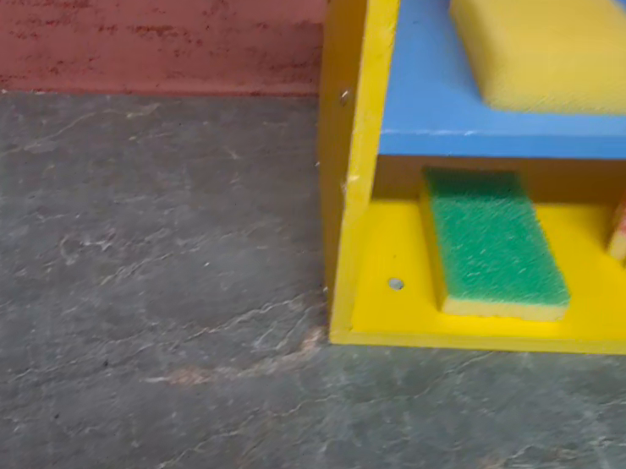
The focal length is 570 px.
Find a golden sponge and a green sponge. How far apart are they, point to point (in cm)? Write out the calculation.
Golden sponge: at (563, 55), depth ≈ 24.4 cm
Green sponge: at (496, 269), depth ≈ 34.3 cm
Offset across the image ≈ 9.7 cm
Depth offset = 34.3 - 24.4 = 9.9 cm
Distance = √(offset across the image² + depth offset²) = √(9.7² + 9.9²) = 13.9 cm
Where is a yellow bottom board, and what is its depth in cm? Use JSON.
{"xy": [619, 319], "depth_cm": 33.9}
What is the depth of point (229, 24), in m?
0.550
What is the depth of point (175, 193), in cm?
45.3
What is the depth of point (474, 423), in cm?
30.7
